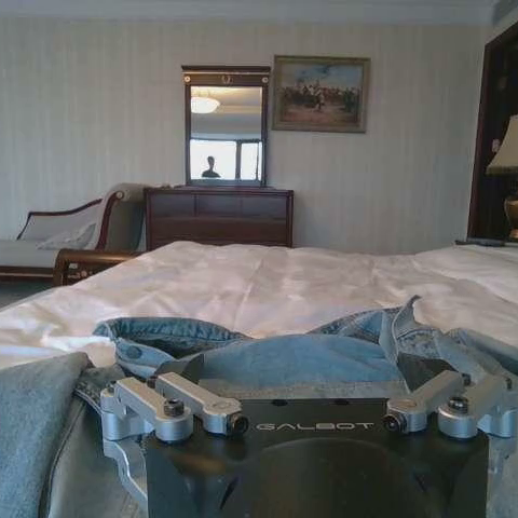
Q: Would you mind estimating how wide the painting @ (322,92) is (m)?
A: 0.78 meters
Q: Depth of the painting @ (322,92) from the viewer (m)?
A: 3.60 meters
